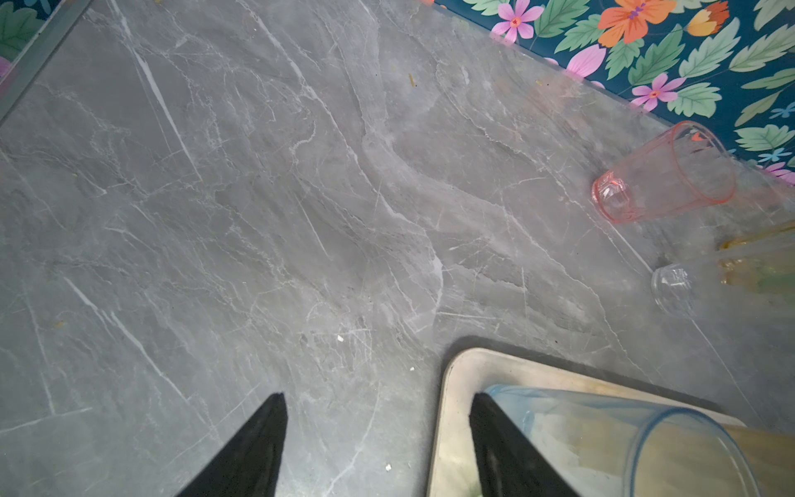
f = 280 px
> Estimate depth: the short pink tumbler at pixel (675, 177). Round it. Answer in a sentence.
The camera is 27 centimetres from the short pink tumbler at pixel (675, 177).
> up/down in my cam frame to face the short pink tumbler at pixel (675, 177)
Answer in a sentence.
Head up to aim at the short pink tumbler at pixel (675, 177).
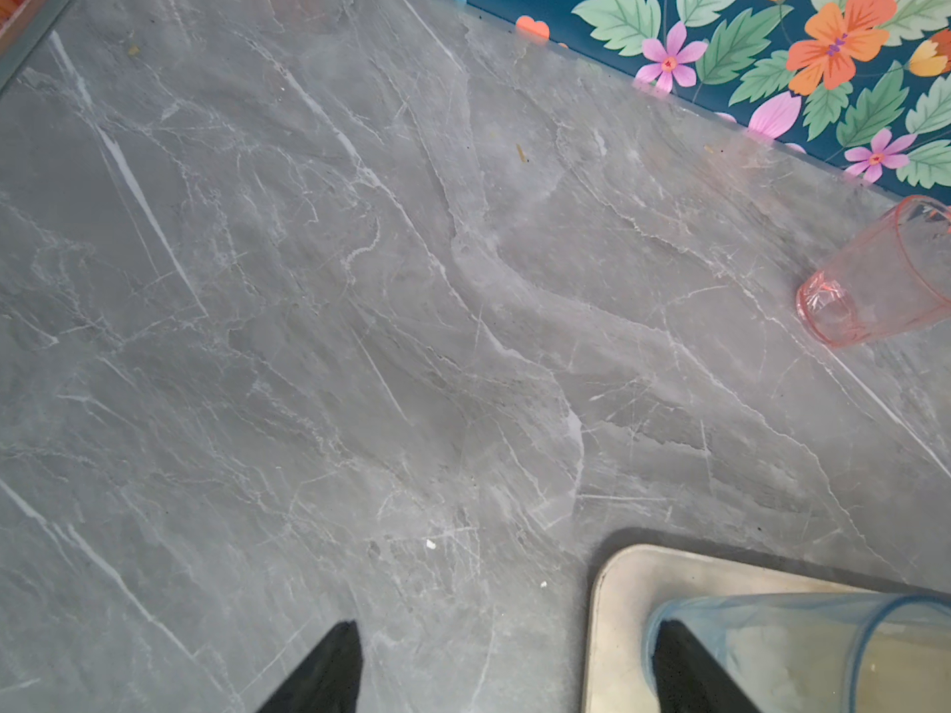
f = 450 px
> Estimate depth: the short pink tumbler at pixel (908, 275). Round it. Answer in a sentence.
The camera is 29 centimetres from the short pink tumbler at pixel (908, 275).
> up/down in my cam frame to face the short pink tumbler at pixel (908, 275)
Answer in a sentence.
Head up to aim at the short pink tumbler at pixel (908, 275).
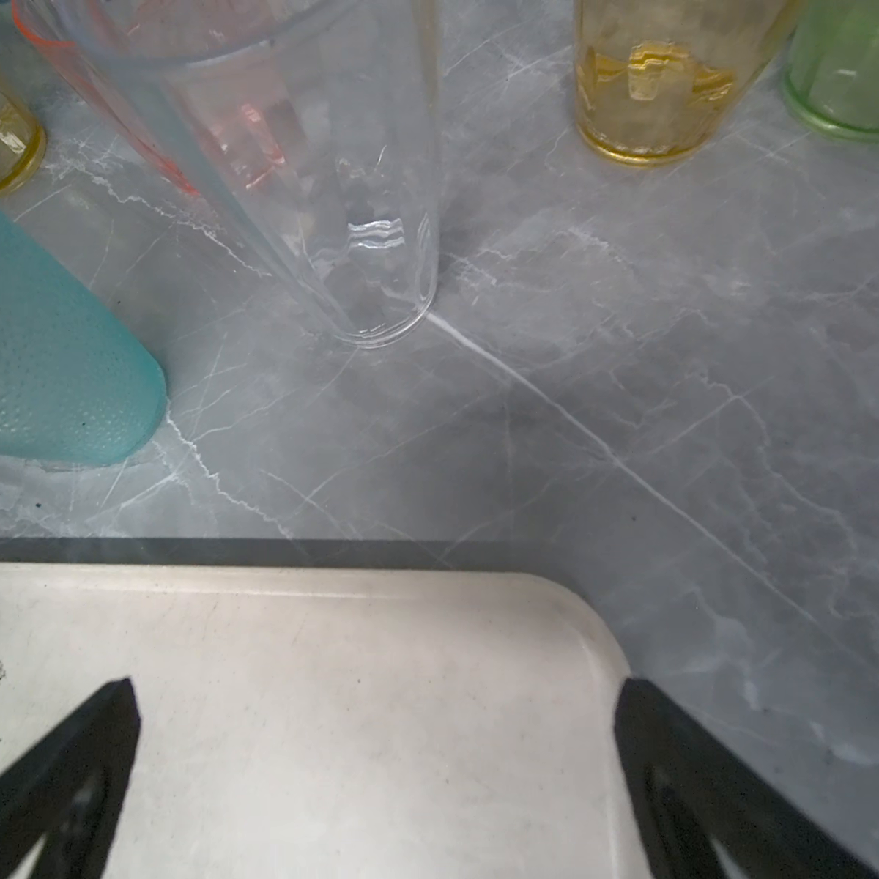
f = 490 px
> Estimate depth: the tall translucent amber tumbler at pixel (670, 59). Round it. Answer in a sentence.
The camera is 17 centimetres from the tall translucent amber tumbler at pixel (670, 59).
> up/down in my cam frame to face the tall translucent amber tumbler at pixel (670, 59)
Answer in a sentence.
Head up to aim at the tall translucent amber tumbler at pixel (670, 59).
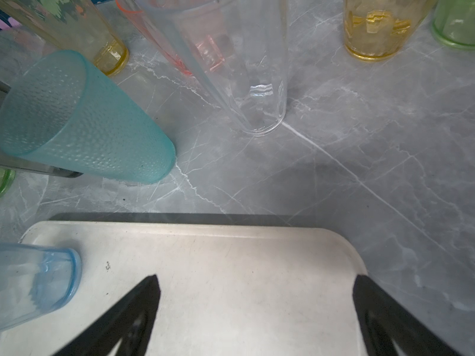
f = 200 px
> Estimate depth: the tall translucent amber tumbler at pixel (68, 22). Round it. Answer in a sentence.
The camera is 24 centimetres from the tall translucent amber tumbler at pixel (68, 22).
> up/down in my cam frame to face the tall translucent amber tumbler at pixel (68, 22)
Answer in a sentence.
Head up to aim at the tall translucent amber tumbler at pixel (68, 22).
